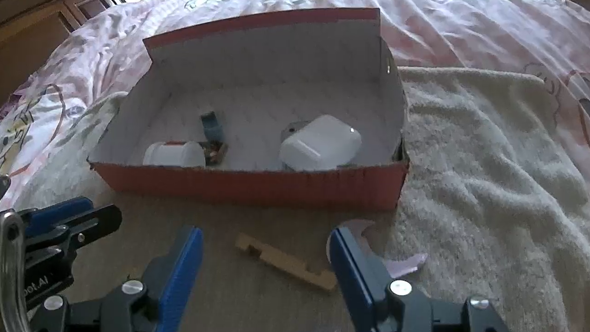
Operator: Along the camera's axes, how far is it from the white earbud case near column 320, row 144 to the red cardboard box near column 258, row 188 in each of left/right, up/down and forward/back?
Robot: left: 1.7 inches, down: 1.2 inches and forward: 0.3 inches
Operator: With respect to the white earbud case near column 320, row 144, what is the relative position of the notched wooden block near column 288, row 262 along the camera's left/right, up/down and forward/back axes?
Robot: left: 0.9 inches, down: 3.0 inches and back: 0.5 inches
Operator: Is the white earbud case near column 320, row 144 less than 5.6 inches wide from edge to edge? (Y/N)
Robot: Y
